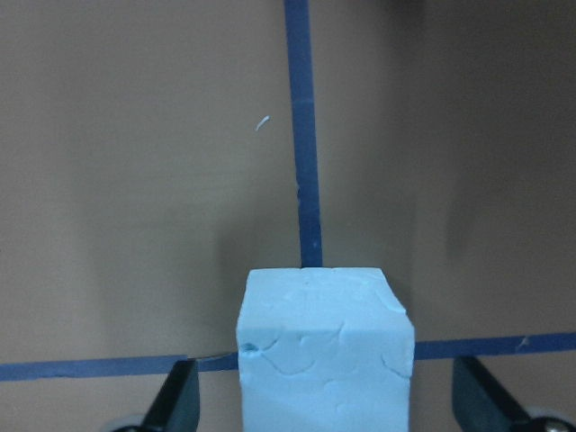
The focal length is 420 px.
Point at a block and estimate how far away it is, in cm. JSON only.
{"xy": [325, 335], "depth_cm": 13.8}
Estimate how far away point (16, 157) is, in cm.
18.6
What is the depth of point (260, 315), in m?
0.147
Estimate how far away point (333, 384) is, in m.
0.142
